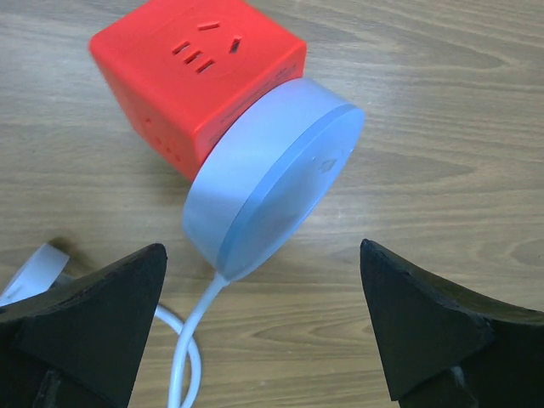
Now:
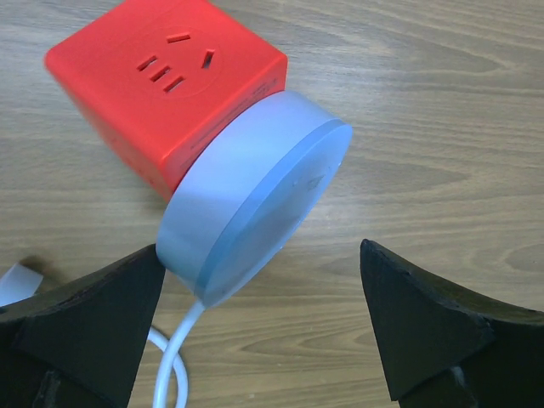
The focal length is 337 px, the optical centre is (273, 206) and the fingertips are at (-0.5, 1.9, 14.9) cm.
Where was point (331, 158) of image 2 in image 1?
[343, 140]
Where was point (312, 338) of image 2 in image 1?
[322, 327]
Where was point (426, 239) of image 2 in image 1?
[433, 230]
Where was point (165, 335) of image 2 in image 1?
[180, 318]
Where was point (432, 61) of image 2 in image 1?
[439, 58]
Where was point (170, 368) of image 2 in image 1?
[185, 352]
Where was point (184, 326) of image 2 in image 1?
[198, 310]
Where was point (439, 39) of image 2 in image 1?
[445, 37]
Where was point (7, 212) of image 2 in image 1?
[37, 194]
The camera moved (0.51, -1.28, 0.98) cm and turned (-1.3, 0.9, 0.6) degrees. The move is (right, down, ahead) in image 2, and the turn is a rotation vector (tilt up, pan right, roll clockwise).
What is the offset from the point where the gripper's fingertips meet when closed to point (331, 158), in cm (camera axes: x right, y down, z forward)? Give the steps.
Match in image 1: (343, 140)
Lens distortion: small
With the camera's turn undone = (343, 140) rotated by (1.3, -0.9, -0.6) degrees = (337, 132)
Disparity in y = 132 − 158 = -26 px
Pixels from centre = 132 − 206 = -74 px
Depth = (focal length × move down − pixels from centre × move ahead) / disparity = (337 × (-1.28) − (-74) × 0.98) / (-26) = (-431.36 − (-72.52)) / (-26) = -358.84 / (-26) = 13.8 cm
Right of the camera = (x − centre x) × depth / focal length = (331 − 273) × 13.8 / 337 = 2.4 cm
Down from the camera = (y − centre y) × depth / focal length = (158 − 206) × 13.8 / 337 = -2.0 cm
Offset = (right, down, depth) − fingertips = (2.4, -2.0, 13.8) − (-0.5, 1.9, 14.9) = (2.9, -3.9, -1.1) cm
Between the fingers? no
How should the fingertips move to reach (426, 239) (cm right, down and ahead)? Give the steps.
Match in image 1: (433, 230)
Lens distortion: small
With the camera's turn undone = (433, 230) rotated by (1.3, -0.9, -0.6) degrees = (427, 221)
Disparity in y = 221 − 239 = -18 px
Pixels from centre = 221 − 206 = 15 px
Depth = (focal length × move down − pixels from centre × move ahead) / disparity = (337 × (-1.28) − 15 × 0.98) / (-18) = (-431.36 − 14.7) / (-18) = -446.06 / (-18) = 24.8 cm
Right of the camera = (x − centre x) × depth / focal length = (426 − 273) × 24.8 / 337 = 11.3 cm
Down from the camera = (y − centre y) × depth / focal length = (239 − 206) × 24.8 / 337 = 2.4 cm
Offset = (right, down, depth) − fingertips = (11.3, 2.4, 24.8) − (-0.5, 1.9, 14.9) = (11.8, 0.5, 9.9) cm
Between the fingers? no
